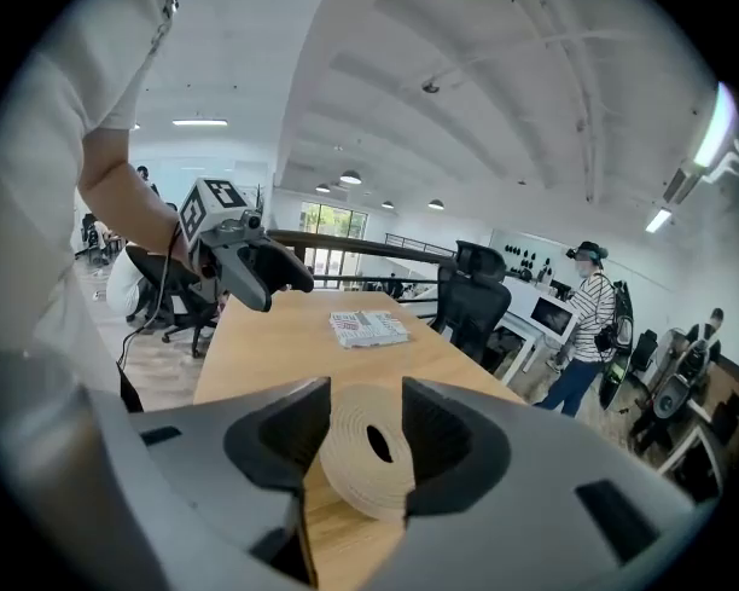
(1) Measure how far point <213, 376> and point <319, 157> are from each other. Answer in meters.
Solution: approx 6.73 meters
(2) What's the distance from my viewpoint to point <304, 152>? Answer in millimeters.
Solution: Roughly 4661 millimeters from the viewpoint.
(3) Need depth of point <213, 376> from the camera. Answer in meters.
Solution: It's roughly 0.31 meters from the lens.
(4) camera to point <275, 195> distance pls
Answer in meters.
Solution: Somewhere near 5.70 meters.
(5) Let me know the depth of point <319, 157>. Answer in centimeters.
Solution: 497 centimeters.
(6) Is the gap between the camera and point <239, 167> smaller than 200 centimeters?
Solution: No.
